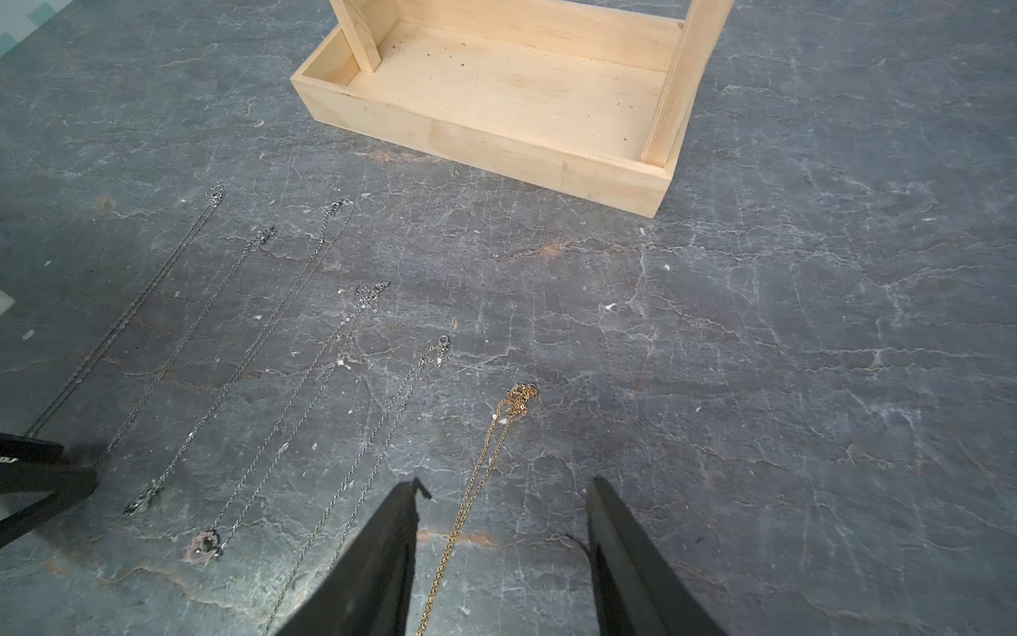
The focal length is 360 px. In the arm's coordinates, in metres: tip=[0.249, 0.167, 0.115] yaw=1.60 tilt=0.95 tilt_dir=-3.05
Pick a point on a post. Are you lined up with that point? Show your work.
Post: pixel (658, 153)
Going straight down, the gripper lands at: (519, 509)
Gap right in the picture ~ 0.094 m
Gap up in the picture ~ 0.189 m
Picture right, in the arm's axes = (cos(yaw), sin(yaw)) = (cos(1.60), sin(1.60)) = (-0.029, 1.000)
Picture up, in the arm's axes = (-sin(yaw), cos(yaw)) = (-1.000, -0.029)
Move = gap right * picture right + gap up * picture up = 0.094 * (-0.029, 1.000) + 0.189 * (-1.000, -0.029) = (-0.192, 0.089) m
New position = tip + move = (0.249, 0.167) + (-0.192, 0.089) = (0.057, 0.256) m
Distance to move = sqrt((-0.192)**2 + 0.089**2) = 0.212 m
Lined up (within 0.02 m)? 0.212 >= 0.02, so no
